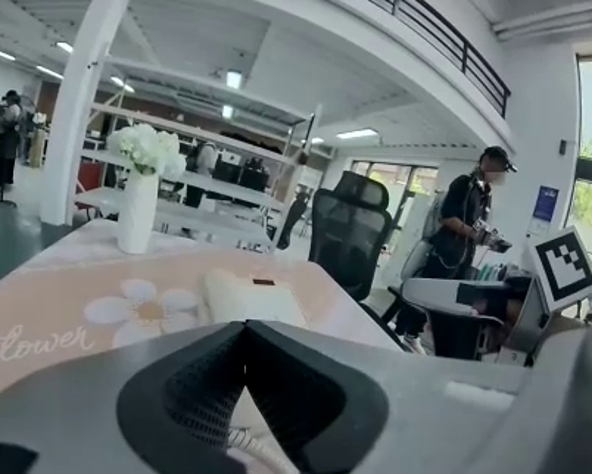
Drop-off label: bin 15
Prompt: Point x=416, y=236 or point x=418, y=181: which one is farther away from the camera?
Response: point x=418, y=181

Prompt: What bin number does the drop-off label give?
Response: Bin 15

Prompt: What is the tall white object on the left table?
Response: A vase

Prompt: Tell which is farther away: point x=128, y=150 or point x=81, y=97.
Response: point x=81, y=97

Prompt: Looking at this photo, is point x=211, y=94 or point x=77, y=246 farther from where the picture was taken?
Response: point x=211, y=94

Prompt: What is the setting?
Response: It is a bright indoor workspace with desks, office chairs and an upper level with a railing.

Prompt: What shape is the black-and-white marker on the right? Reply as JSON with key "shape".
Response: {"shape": "square"}

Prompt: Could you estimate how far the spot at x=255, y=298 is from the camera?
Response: roughly 1.0 ft

